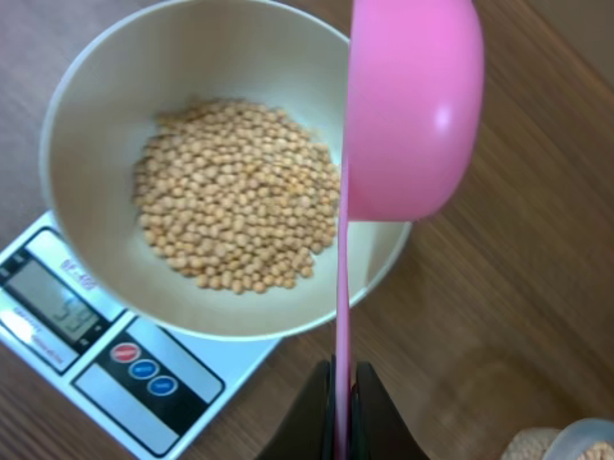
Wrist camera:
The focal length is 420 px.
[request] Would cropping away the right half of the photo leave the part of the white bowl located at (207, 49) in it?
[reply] Yes.
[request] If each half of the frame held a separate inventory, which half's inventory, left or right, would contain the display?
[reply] Left.
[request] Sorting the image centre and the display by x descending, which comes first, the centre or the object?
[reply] The centre.
